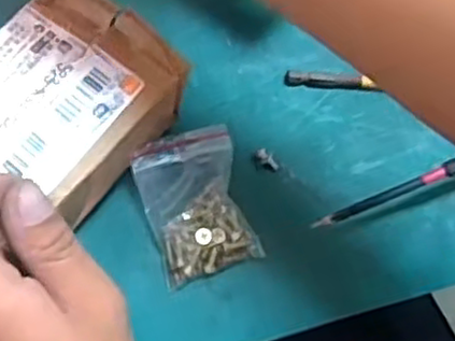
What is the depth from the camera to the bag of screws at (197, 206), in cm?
34.9
